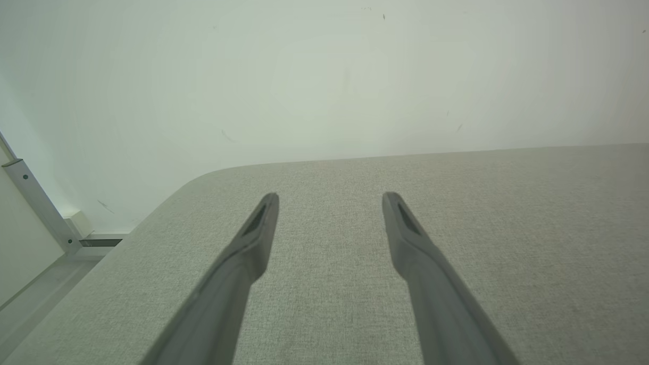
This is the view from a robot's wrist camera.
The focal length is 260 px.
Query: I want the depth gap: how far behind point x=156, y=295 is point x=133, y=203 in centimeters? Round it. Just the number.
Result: 56
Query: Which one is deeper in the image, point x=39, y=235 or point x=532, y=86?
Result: point x=39, y=235
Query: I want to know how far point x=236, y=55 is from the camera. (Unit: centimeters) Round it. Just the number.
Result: 61
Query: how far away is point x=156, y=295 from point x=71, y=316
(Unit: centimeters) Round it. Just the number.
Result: 10
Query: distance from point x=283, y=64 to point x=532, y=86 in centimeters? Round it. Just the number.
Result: 57
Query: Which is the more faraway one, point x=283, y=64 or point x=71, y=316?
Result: point x=283, y=64
